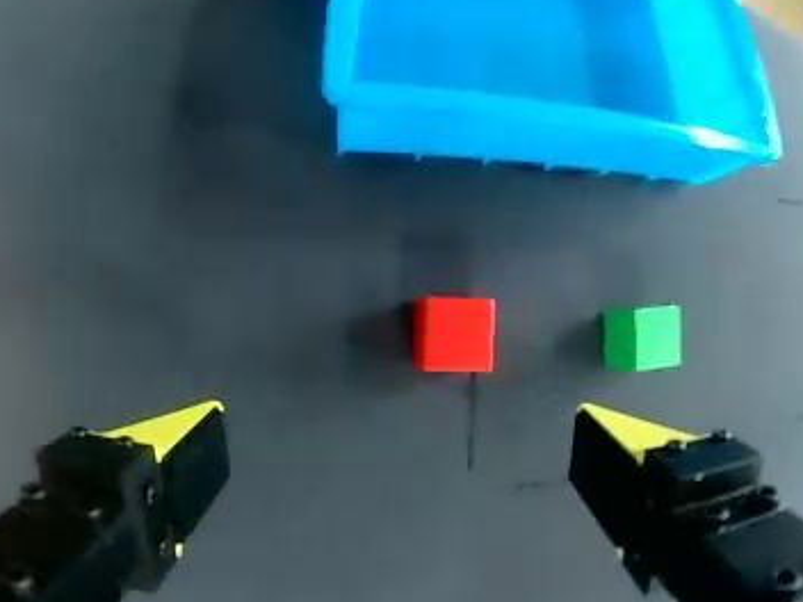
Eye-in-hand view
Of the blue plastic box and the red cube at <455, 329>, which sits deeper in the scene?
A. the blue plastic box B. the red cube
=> A.
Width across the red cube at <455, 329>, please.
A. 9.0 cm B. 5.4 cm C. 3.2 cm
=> C.
